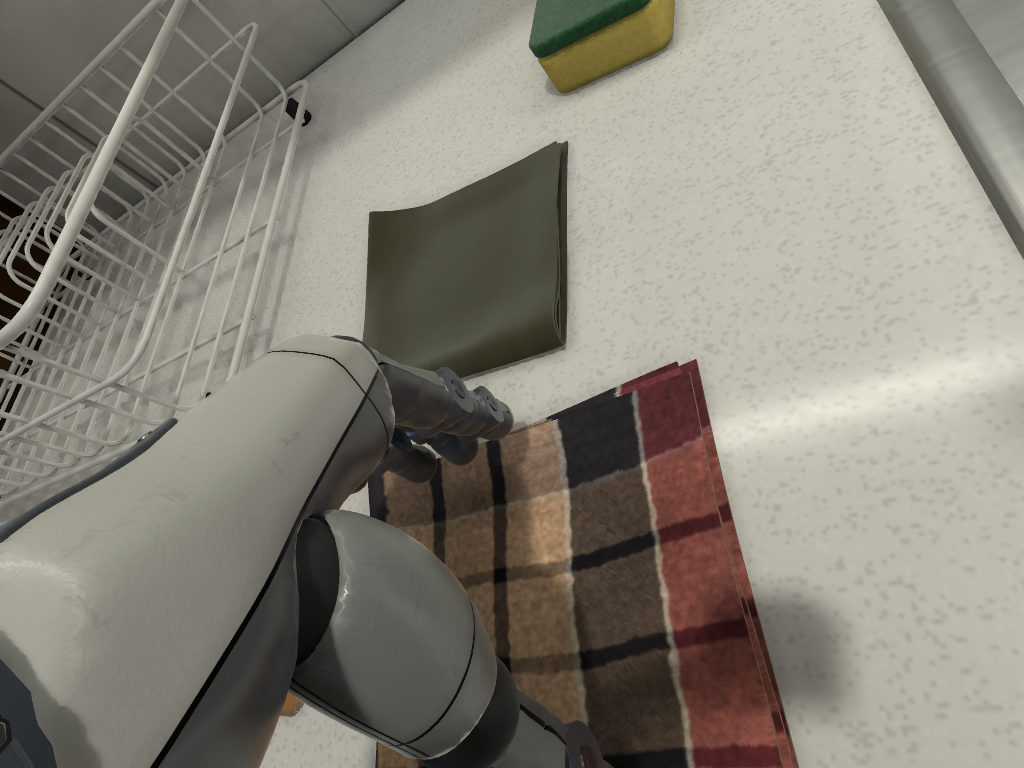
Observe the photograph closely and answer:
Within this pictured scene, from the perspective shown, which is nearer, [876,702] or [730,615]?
[876,702]

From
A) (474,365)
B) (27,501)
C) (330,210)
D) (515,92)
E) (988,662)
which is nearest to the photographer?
(988,662)

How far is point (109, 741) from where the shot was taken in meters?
0.061

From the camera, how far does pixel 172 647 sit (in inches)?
2.70

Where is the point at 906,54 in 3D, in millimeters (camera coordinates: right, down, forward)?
(142, -118, 226)

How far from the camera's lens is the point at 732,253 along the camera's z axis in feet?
0.759

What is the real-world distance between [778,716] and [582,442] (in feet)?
0.332

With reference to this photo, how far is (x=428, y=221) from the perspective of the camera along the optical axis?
1.133ft

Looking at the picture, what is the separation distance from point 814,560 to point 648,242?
138mm

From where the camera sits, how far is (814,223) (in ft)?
0.714

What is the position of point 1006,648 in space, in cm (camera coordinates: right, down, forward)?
(11.2, 6.0, 14.3)

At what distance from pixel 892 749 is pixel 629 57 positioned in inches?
11.62

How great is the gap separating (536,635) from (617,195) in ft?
0.608

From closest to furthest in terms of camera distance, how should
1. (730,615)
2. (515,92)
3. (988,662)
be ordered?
(988,662), (730,615), (515,92)

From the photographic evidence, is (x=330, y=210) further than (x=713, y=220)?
Yes

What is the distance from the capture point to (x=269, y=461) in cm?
9.5

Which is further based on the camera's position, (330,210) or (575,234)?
(330,210)

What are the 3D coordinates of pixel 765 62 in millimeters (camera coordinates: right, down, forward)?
(106, -134, 263)

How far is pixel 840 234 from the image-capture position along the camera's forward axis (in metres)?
0.210

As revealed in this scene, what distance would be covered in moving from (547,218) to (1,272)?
70.2 cm

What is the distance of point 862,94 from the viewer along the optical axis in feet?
0.753

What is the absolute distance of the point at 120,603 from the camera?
68 millimetres

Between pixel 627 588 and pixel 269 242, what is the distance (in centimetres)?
33.1
